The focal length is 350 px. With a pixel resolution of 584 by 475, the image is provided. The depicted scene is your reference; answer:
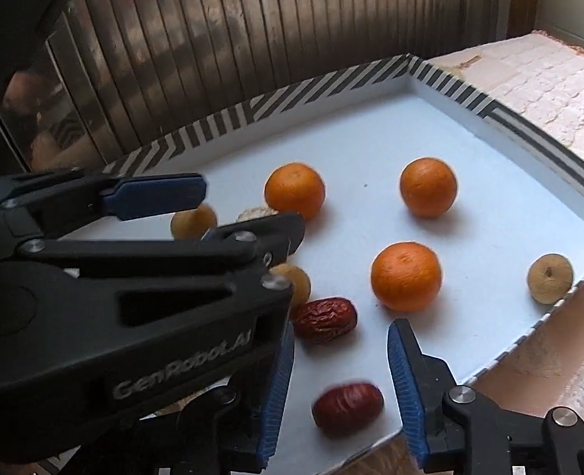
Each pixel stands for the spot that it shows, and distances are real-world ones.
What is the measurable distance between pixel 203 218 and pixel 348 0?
0.36 metres

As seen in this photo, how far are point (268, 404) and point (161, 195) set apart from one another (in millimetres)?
112

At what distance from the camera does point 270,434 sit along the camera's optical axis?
72mm

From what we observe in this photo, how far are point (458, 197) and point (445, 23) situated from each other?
46.6cm

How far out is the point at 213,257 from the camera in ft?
0.29

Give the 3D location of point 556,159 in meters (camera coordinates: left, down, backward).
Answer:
(-0.162, -0.050, -0.164)

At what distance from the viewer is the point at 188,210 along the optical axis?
17.1 centimetres

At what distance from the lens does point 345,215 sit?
0.19m

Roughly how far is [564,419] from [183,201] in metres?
0.17

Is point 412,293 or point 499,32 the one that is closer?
point 412,293

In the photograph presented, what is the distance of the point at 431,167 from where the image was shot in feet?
0.54

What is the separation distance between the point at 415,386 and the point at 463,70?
0.35 meters

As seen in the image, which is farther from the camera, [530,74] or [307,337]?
[530,74]

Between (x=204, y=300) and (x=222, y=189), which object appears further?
(x=222, y=189)

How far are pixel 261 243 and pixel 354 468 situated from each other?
0.09 metres

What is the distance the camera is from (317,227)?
0.19m

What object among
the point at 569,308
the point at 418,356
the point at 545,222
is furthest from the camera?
the point at 545,222

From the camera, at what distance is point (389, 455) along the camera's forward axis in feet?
0.37

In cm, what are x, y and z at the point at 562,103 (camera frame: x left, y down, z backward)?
(-26.6, -13.9, -24.9)

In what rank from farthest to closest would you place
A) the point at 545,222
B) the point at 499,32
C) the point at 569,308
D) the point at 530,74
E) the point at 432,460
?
the point at 499,32, the point at 530,74, the point at 545,222, the point at 569,308, the point at 432,460

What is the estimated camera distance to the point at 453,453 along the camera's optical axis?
5.8 centimetres

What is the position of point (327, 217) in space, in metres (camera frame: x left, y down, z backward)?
(-0.020, -0.012, -0.196)

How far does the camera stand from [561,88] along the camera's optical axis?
270 millimetres
